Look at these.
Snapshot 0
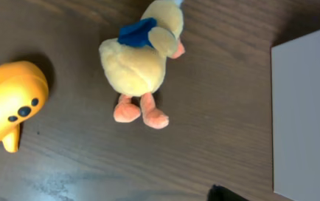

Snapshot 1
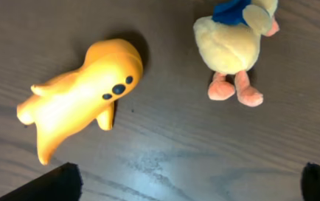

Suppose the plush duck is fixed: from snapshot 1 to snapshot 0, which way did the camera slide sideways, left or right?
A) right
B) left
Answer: A
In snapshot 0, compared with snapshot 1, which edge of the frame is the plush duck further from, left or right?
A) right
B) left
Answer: A
